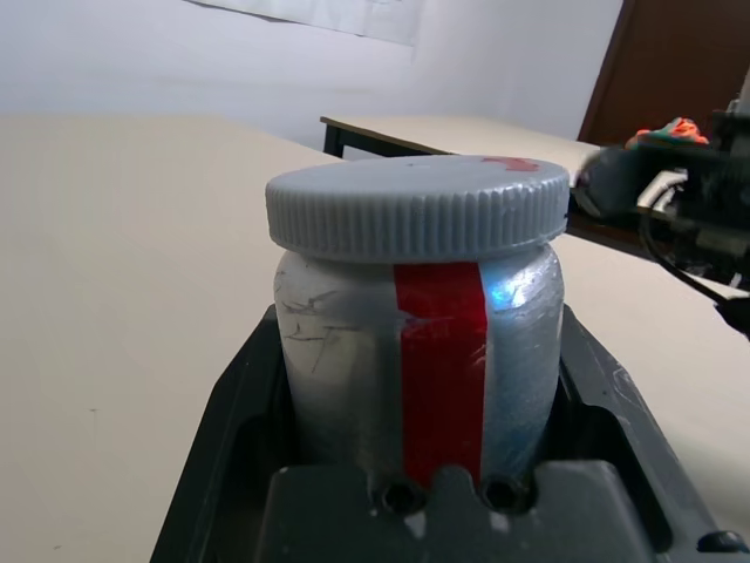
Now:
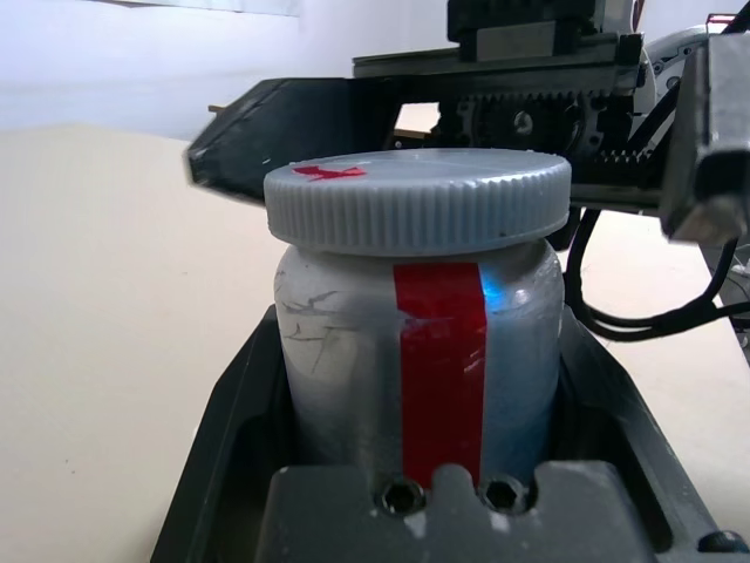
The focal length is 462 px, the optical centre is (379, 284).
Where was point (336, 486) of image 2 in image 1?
on the gripper
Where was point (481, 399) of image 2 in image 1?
on the gripper
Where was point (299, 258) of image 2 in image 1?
on the gripper
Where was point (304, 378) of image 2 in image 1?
on the gripper
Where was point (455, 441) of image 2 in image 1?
on the gripper
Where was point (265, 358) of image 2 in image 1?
on the gripper
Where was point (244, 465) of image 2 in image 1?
on the gripper
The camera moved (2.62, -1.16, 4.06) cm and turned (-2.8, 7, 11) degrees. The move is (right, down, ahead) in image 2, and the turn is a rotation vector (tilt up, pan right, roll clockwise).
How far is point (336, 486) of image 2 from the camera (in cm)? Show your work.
Same point in image 1: it moves with the camera, so can't triangulate
Depth ≈ 6.2 cm
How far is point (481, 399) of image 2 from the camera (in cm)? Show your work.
Same point in image 1: it moves with the camera, so can't triangulate
Depth ≈ 7.5 cm
